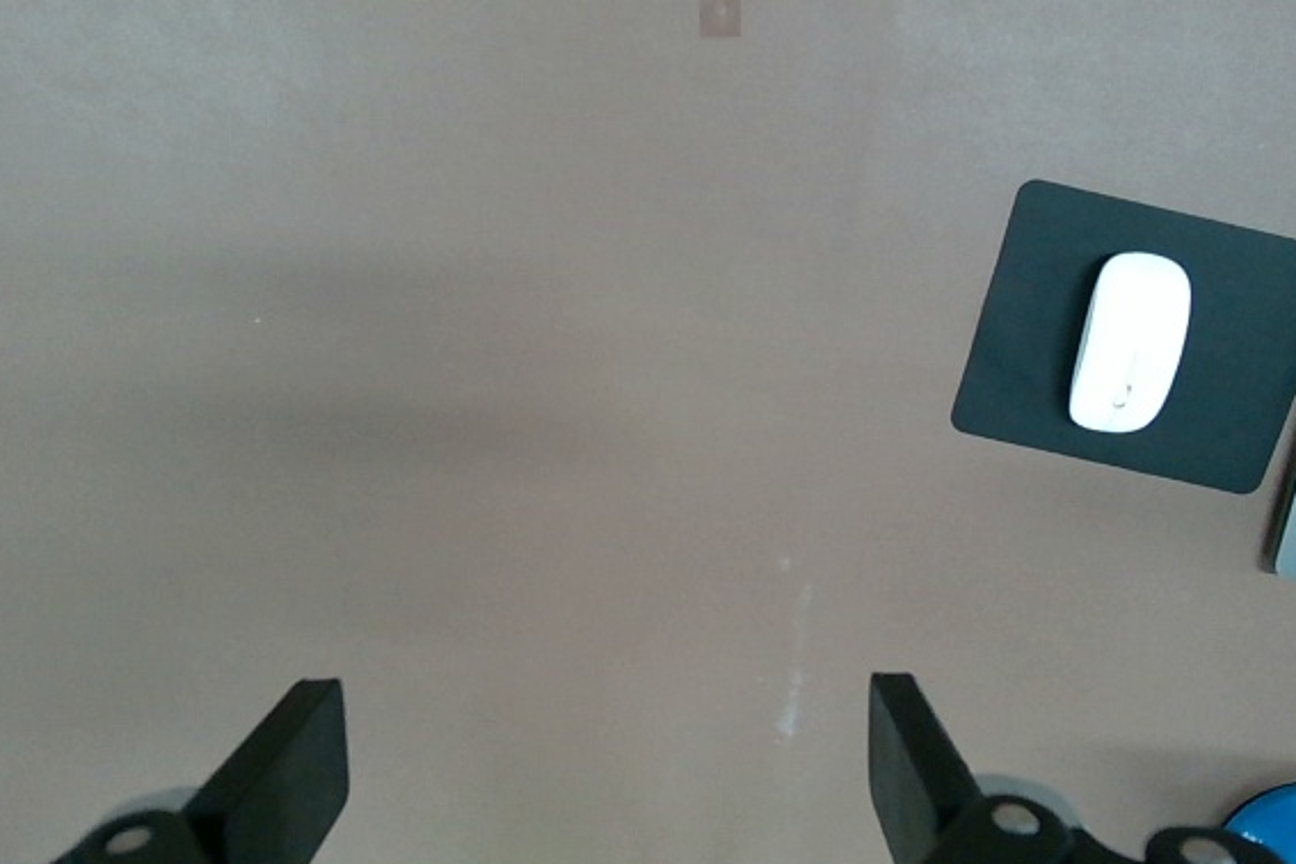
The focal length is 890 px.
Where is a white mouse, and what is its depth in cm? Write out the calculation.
Location: (1134, 330)
Edges: (1112, 431), (1151, 255)
Size in pixels = √((1151 - 1112)² + (431 - 255)²) = 180 px
Physical size ≈ 10.9 cm
Depth = focal length · physical size / size in pixels = 890 · 10.9 / 180 = 53.9 cm
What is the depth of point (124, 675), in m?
0.62
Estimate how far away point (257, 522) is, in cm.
59.4
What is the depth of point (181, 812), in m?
0.11
